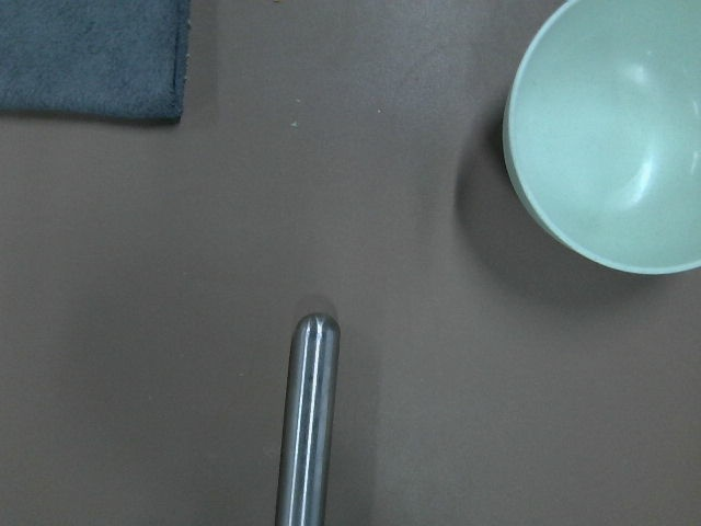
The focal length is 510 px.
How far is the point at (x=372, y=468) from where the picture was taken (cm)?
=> 28.4 cm
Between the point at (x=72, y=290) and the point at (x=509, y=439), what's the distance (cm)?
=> 25.6 cm
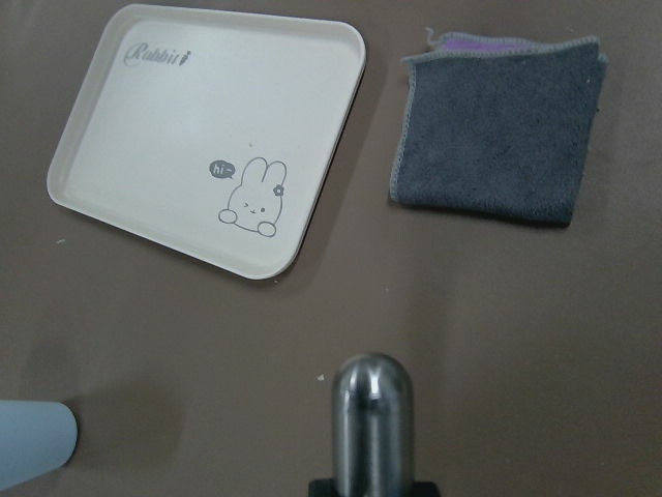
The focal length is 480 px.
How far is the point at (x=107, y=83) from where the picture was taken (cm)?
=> 50.2 cm
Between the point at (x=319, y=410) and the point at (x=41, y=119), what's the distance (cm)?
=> 45.3 cm
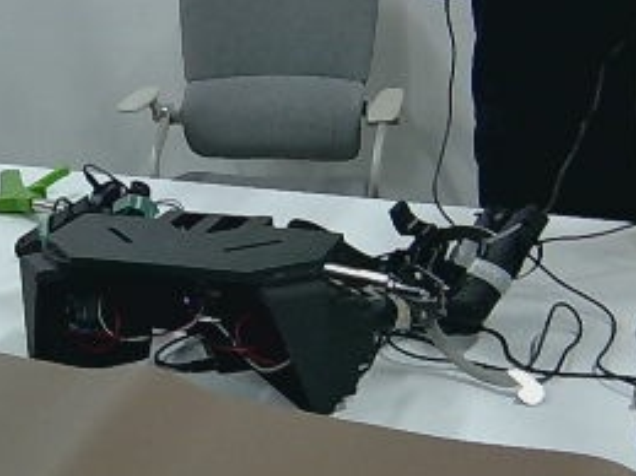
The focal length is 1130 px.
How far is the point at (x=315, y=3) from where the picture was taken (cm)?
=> 253.3 cm
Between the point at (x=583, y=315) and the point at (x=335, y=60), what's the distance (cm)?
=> 154.4 cm
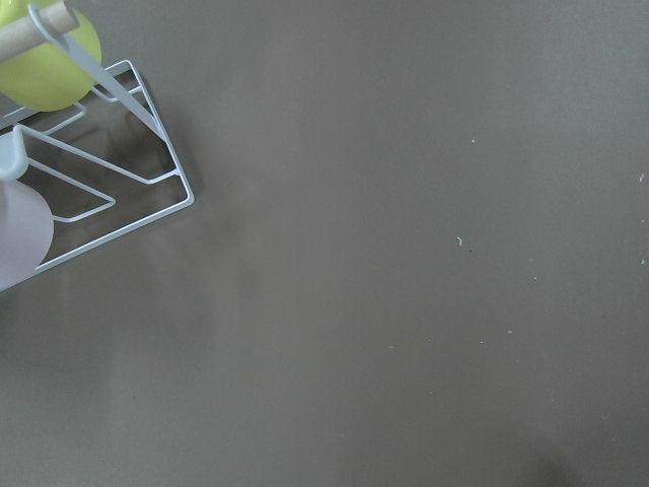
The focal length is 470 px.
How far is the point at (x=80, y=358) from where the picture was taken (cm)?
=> 38.5 cm
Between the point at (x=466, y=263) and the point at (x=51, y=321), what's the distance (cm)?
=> 34.7 cm
